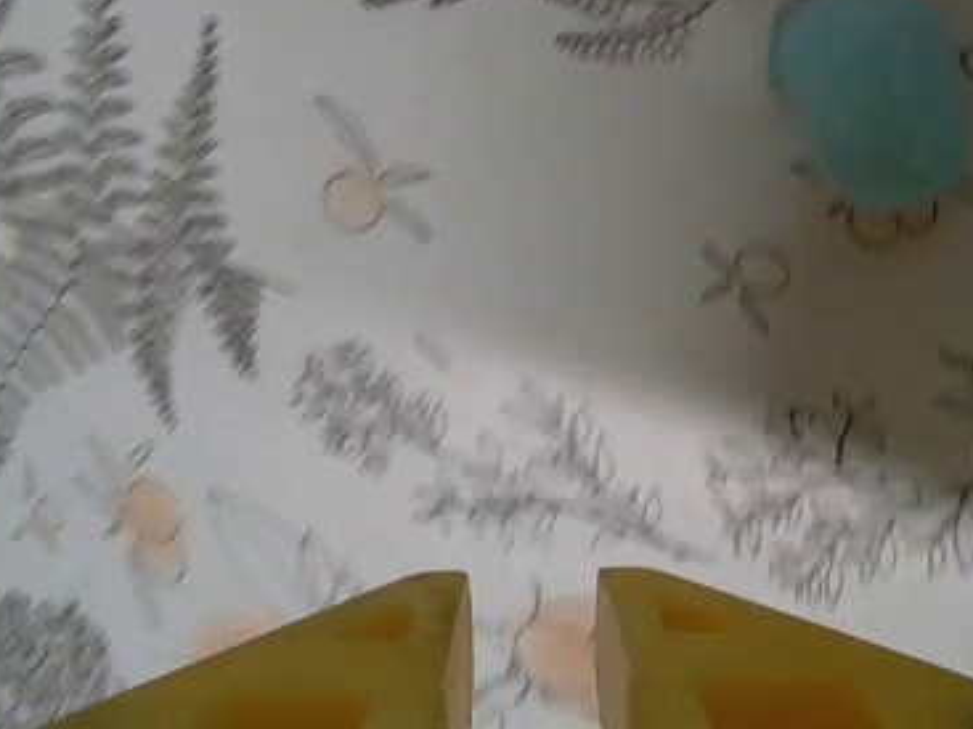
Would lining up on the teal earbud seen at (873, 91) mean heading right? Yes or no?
yes
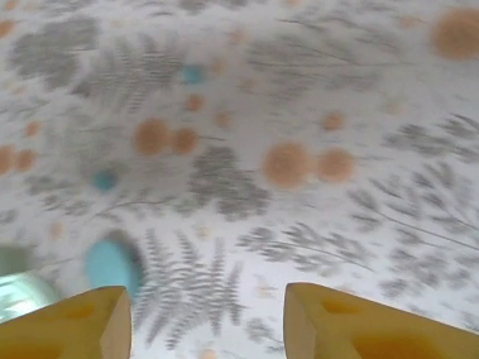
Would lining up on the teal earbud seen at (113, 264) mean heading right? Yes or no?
no
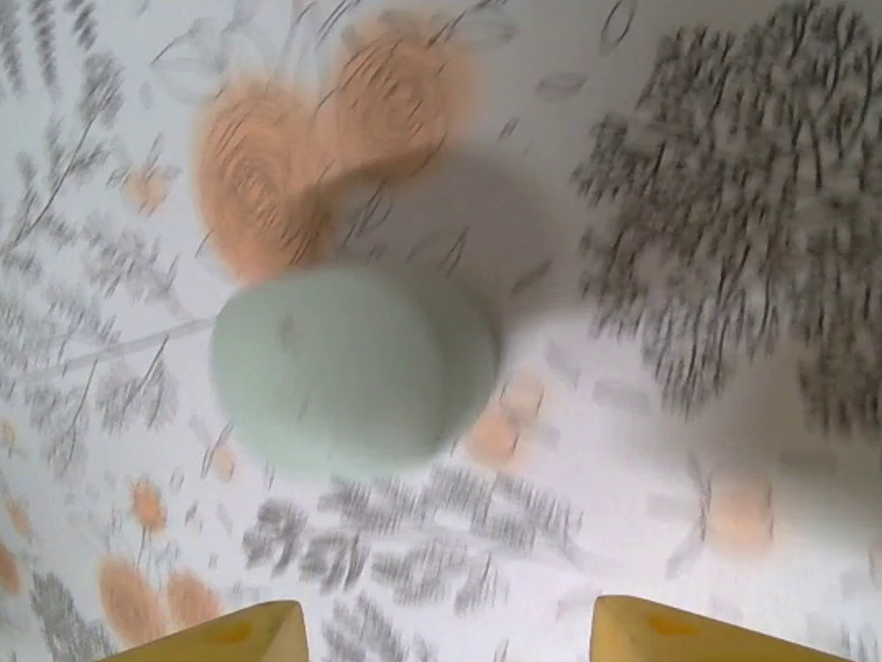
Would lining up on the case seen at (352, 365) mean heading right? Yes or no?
no
